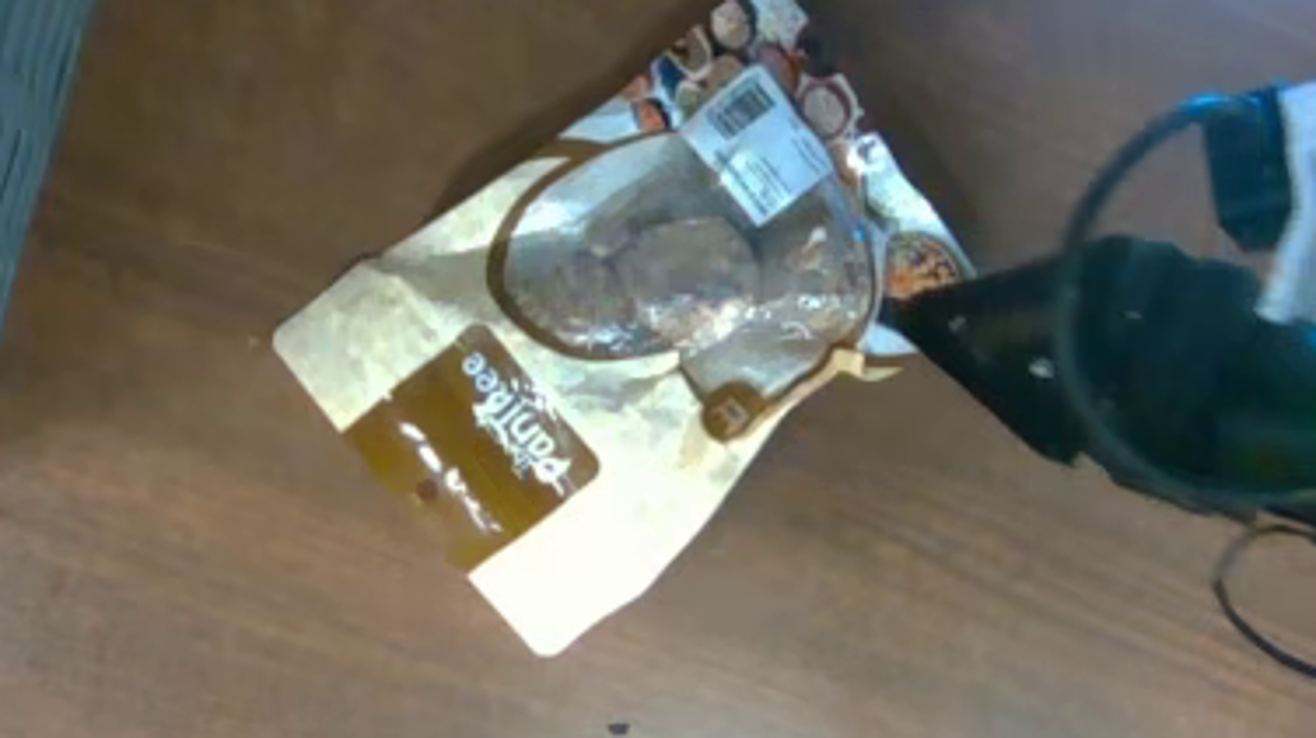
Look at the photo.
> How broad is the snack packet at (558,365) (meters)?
approx. 0.140 m
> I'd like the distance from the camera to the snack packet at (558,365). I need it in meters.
approx. 0.408 m
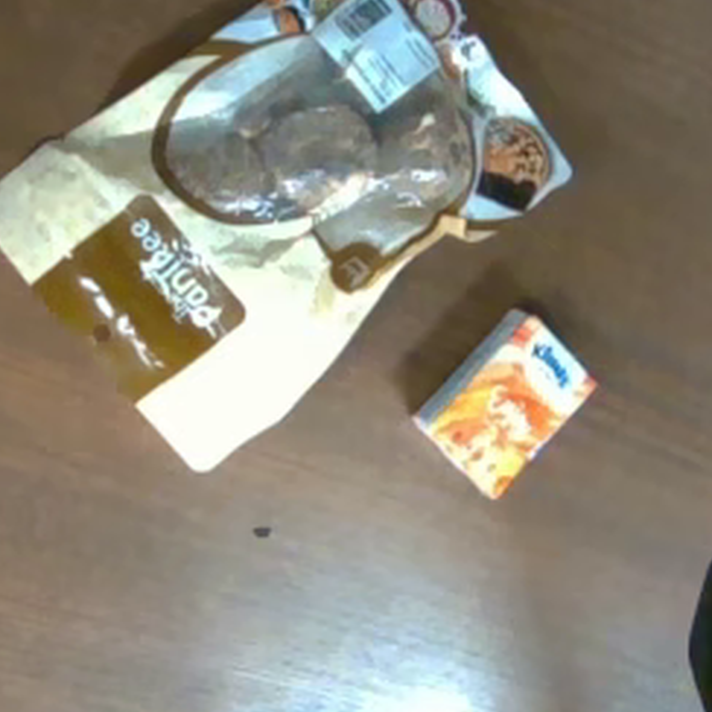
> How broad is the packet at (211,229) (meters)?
approx. 0.138 m
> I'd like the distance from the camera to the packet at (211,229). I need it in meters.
approx. 0.408 m
